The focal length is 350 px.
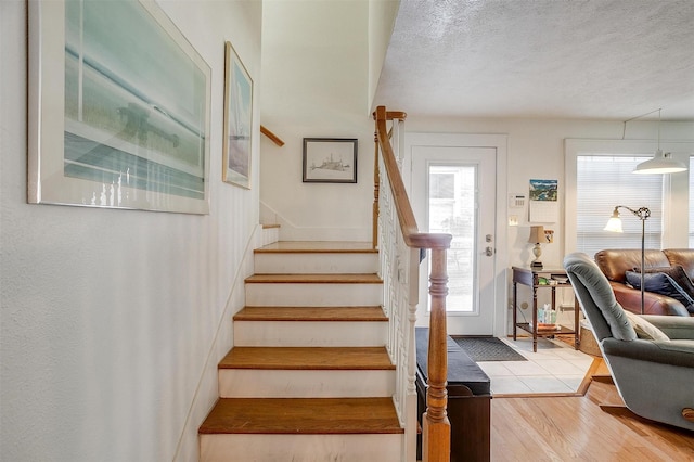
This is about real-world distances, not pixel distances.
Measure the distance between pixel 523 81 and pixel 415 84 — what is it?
888mm

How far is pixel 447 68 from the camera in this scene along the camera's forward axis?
107 inches

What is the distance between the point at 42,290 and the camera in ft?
2.46

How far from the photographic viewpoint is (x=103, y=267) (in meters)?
0.94

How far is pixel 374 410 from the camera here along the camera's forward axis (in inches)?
66.7

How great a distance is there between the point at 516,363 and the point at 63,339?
11.0 feet

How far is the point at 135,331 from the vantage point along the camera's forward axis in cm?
108

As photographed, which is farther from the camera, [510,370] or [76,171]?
[510,370]

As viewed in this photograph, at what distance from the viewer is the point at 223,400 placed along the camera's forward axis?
1.80 m

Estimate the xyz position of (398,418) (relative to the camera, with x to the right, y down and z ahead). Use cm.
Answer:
(24, 86, 162)

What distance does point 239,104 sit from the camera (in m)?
2.10

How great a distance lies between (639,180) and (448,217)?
2280 mm

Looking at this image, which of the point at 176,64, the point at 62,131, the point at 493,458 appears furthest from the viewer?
the point at 493,458

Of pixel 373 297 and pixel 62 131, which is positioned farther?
pixel 373 297

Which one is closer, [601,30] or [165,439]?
[165,439]

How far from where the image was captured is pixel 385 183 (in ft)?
7.59

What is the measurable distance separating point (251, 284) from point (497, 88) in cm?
264

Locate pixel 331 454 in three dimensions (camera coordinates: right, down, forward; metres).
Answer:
(-0.07, 0.99, 1.56)

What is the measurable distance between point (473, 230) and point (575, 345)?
1.53m

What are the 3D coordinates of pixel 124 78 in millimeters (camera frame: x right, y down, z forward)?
(-603, -412, 956)

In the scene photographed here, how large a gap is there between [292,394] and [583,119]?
428cm

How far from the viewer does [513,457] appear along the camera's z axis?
1.87 metres

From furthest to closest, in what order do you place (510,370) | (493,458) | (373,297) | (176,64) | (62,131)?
(510,370) → (373,297) → (493,458) → (176,64) → (62,131)
